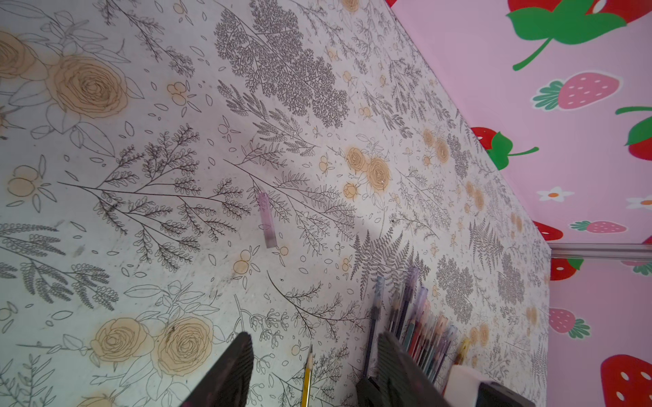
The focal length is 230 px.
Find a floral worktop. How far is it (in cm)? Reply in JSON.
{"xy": [141, 211], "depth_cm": 16.4}
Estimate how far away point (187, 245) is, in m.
0.177
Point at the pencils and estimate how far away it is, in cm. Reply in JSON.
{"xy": [423, 330], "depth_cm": 31.4}
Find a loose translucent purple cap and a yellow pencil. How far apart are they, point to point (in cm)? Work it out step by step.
Loose translucent purple cap: pixel (267, 220), depth ≈ 21.2 cm
Yellow pencil: pixel (306, 382), depth ≈ 21.7 cm
Difference in the image plane ≈ 14.9 cm
Depth difference = 21.7 - 21.2 = 0.5 cm
Straight-line distance = √(difference in the image plane² + depth difference²) = √(14.9² + 0.5²) = 14.9 cm
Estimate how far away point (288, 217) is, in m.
0.226
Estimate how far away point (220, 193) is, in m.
0.194
